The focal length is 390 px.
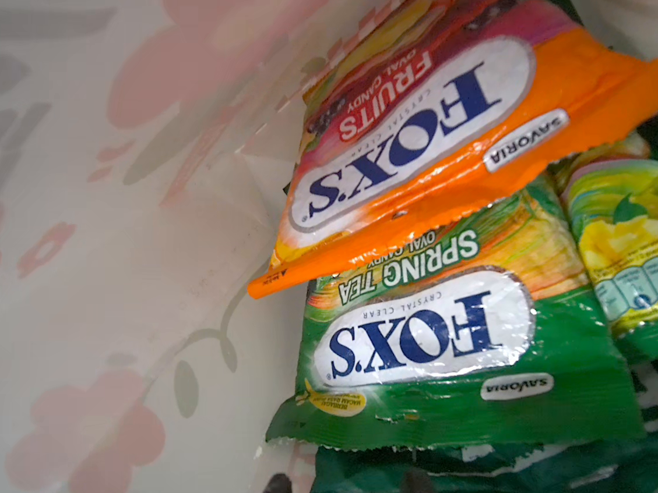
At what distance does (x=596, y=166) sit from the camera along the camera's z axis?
14.2cm

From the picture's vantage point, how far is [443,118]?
0.461 feet

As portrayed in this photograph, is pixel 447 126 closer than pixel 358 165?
Yes

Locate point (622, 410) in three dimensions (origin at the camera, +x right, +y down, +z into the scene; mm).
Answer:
(88, 46, 110)

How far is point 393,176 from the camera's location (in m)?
0.149

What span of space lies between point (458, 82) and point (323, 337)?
119 millimetres

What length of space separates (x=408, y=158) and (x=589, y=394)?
9.5 cm

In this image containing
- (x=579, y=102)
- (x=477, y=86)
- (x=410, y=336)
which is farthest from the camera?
(x=410, y=336)

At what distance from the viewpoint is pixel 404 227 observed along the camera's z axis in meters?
0.143

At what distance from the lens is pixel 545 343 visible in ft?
0.420

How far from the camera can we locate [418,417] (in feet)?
0.478

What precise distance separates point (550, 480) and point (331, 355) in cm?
9.6

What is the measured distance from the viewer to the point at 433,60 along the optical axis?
6.07 inches

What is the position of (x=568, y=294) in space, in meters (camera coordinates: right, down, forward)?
(0.082, 0.016, 0.129)

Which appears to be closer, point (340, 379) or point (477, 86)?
point (477, 86)

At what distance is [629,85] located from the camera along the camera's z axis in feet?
0.352

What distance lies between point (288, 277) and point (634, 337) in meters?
0.130
